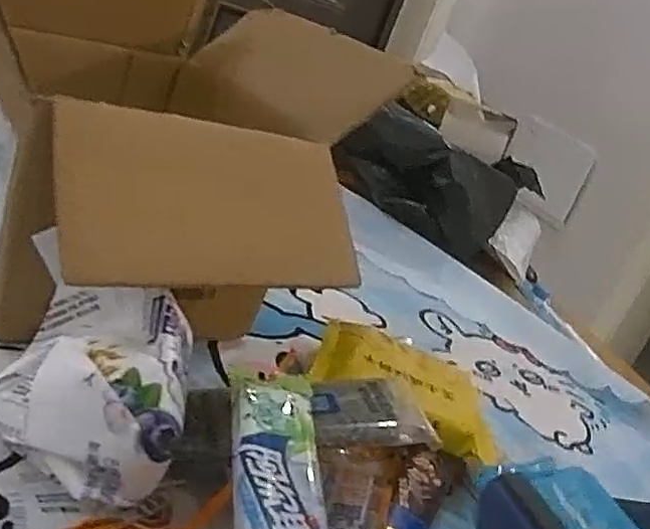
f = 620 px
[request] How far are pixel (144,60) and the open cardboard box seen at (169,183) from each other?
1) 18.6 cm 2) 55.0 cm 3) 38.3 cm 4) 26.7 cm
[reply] 1
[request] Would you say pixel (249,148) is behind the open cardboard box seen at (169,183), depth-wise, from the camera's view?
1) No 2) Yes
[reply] 2
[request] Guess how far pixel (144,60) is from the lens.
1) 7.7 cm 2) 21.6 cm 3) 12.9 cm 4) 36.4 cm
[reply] 4
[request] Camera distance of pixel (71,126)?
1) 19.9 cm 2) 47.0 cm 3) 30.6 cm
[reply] 1
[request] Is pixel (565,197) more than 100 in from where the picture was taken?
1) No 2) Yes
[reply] 1
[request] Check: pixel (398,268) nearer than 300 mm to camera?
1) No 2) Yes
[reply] 1
